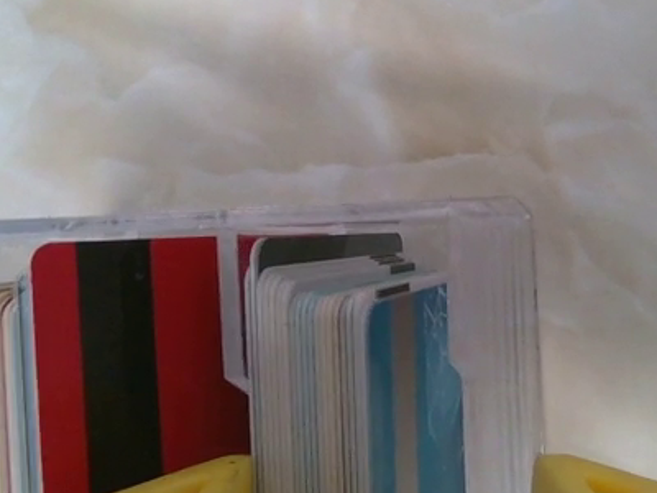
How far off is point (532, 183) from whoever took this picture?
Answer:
Point (532, 183) sits about 137 millimeters away.
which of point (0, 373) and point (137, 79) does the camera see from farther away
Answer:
Point (137, 79), it's more distant.
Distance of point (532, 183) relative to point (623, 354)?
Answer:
Just about 42 millimeters.
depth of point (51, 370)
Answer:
Point (51, 370) sits about 87 millimeters away.
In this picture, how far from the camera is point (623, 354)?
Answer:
Depth: 135 millimeters.
